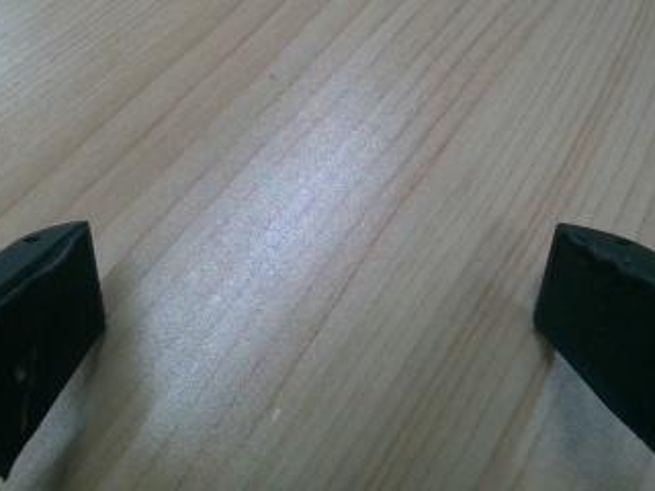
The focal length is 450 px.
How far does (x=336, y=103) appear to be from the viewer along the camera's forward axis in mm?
120

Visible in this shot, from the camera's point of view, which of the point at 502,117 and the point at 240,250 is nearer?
the point at 240,250

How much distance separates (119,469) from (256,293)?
44 millimetres

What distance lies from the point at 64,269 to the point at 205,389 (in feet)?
0.12

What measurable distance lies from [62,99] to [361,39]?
8.5 cm

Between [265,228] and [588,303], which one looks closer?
[588,303]

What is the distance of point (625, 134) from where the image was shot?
12.4cm

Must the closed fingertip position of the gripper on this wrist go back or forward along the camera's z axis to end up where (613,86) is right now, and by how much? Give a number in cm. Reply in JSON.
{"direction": "forward", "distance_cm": 1.8}

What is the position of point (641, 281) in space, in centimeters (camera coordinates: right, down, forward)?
(4.6, 0.5, 6.9)

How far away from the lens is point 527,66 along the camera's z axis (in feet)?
0.43

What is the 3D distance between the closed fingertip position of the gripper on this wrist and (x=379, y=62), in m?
0.06

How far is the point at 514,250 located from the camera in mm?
108

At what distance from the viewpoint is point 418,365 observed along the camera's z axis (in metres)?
0.10

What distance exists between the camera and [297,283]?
10.0 cm

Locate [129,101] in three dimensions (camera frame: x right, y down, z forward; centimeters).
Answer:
(-5.3, -3.9, 11.5)

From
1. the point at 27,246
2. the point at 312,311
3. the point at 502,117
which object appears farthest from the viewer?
the point at 502,117

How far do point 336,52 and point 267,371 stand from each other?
9.0cm

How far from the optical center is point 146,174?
0.351ft

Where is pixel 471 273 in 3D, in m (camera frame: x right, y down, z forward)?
(0.033, 0.006, 0.105)

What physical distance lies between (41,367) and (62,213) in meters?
0.05

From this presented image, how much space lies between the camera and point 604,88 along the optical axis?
0.425 feet

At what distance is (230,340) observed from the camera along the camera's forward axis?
0.09 metres

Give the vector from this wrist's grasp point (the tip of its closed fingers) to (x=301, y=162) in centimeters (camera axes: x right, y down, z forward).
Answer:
(-0.7, -2.3, 0.0)

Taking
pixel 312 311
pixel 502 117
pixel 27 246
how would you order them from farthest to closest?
1. pixel 502 117
2. pixel 312 311
3. pixel 27 246

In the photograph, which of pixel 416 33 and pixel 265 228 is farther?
pixel 416 33

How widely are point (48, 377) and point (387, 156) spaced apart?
0.09 metres

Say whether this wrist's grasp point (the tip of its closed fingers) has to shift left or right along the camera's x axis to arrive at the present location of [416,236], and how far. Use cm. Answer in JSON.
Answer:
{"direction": "right", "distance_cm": 2.0}
